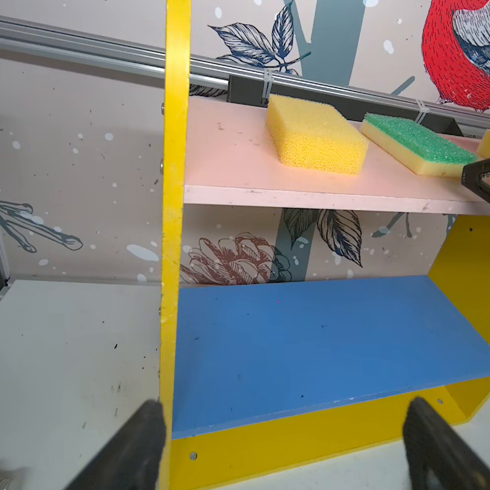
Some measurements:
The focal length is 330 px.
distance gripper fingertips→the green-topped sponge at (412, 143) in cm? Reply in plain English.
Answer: The green-topped sponge at (412, 143) is 29.0 centimeters away.
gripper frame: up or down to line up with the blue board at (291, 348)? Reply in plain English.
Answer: You'd move down.
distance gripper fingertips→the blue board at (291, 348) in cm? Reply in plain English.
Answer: The blue board at (291, 348) is 37.6 centimeters away.
